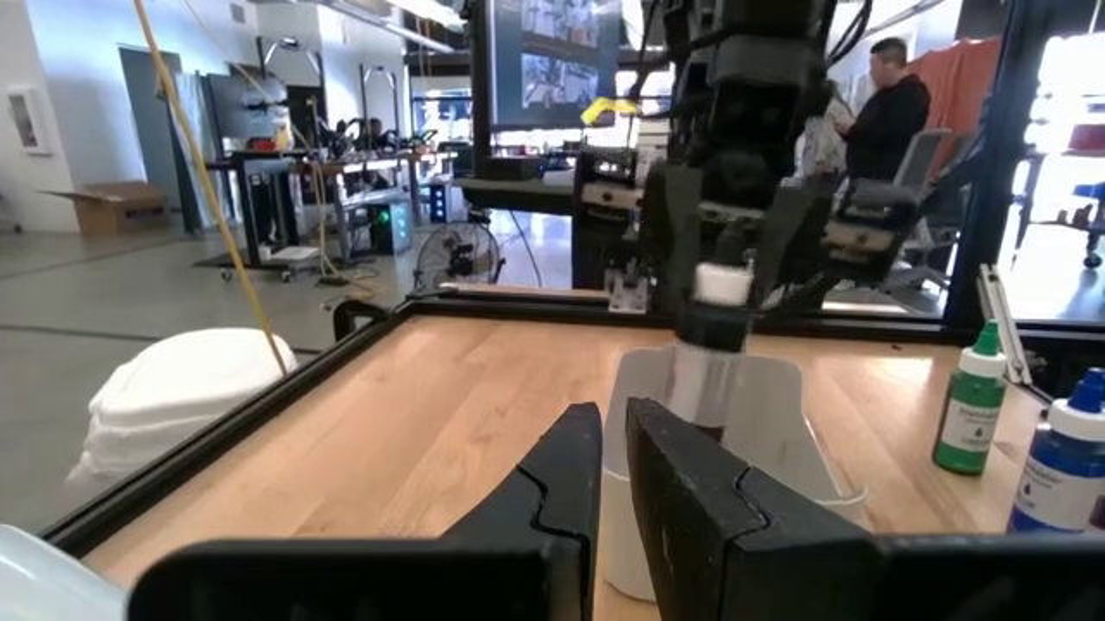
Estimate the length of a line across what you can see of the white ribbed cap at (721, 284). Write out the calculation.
True size ≈ 2.4 cm
Opposite edges: (696, 281), (749, 289)
Size in the image = √((749 − 696)² + (289 − 281)²) = 54 px
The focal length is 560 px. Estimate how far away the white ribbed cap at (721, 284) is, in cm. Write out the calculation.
Depth = focal length × true size / size in the image = 560 × 2.4 / 54 = 24.9 cm
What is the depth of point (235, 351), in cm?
126.0
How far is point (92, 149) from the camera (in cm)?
509.0
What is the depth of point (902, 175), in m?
2.749
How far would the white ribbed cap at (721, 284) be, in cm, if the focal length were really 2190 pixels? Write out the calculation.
Depth = focal length × true size / size in the image = 2190 × 2.4 / 54 = 97.3 cm
